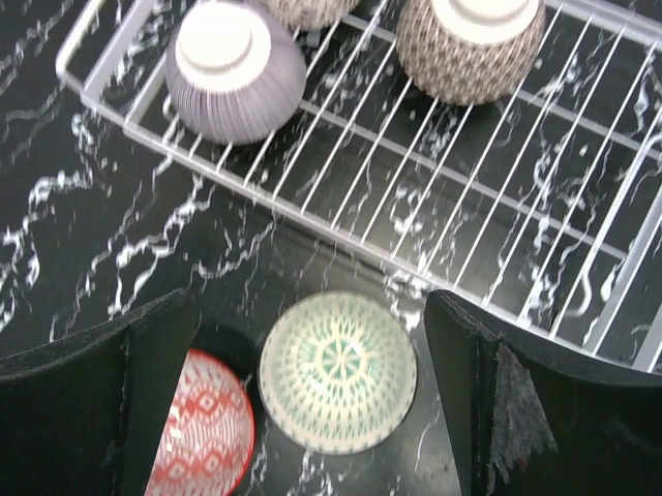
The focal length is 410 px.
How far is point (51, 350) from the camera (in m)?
0.086
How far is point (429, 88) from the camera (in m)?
0.319
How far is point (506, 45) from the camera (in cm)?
28.0
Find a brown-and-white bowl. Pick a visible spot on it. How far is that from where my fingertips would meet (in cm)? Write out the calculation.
Where the fingertips would meet: pixel (309, 297), depth ≈ 14.9 cm
Brown-and-white bowl: pixel (468, 52), depth ≈ 28.3 cm
Forward = object depth − fingertip depth = 28.3 − 14.9 = 13.4 cm
Right of the fingertips ≈ 10.4 cm
Down from the fingertips ≈ -15.7 cm
Straight-line distance = √(forward² + right² + down²) = √(13.4² + 10.4² + (-15.7)²) = 23.1 cm
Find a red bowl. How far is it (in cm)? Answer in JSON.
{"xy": [208, 439], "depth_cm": 33.6}
